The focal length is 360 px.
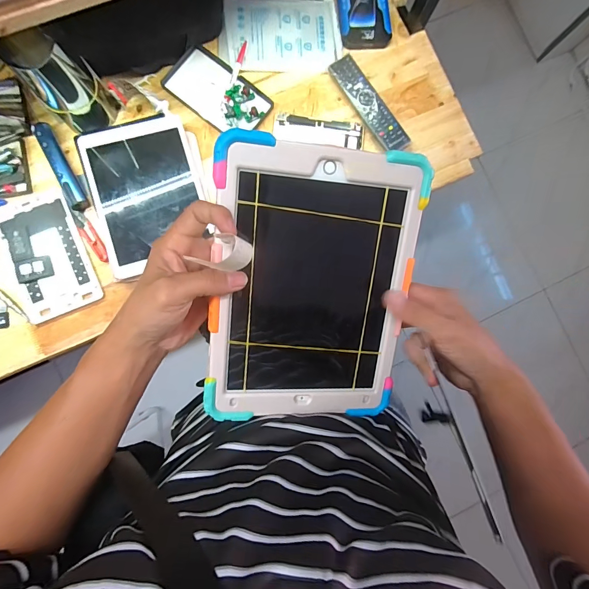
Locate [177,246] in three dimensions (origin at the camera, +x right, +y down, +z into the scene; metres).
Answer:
(-0.095, -0.039, 0.290)

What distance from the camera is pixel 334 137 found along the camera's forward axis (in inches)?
25.70

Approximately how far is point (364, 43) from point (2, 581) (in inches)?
33.02

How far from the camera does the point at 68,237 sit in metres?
0.60

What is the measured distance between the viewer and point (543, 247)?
4.479 feet

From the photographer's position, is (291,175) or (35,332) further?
(35,332)

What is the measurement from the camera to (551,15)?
3.990 feet

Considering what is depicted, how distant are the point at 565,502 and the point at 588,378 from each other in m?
1.34

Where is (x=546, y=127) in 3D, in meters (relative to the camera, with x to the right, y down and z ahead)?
(0.965, -0.641, 1.371)

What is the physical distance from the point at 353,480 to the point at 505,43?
1711 millimetres

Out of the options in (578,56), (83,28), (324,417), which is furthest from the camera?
(578,56)

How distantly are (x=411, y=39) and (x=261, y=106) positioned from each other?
12.27 inches

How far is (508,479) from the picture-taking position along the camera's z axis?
0.34m

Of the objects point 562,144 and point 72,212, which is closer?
point 72,212

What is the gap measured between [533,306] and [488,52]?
1007 millimetres

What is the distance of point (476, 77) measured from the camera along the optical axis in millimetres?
1465

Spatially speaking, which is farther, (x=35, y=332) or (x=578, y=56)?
(x=578, y=56)

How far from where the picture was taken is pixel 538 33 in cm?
126.8

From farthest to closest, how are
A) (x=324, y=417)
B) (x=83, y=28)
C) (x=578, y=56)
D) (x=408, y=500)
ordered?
(x=578, y=56), (x=83, y=28), (x=324, y=417), (x=408, y=500)

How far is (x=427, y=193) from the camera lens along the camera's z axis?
0.32 m

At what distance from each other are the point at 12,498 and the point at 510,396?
412mm

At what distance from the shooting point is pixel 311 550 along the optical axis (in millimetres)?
208

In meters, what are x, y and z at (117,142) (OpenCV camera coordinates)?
(-0.304, -0.261, 0.614)
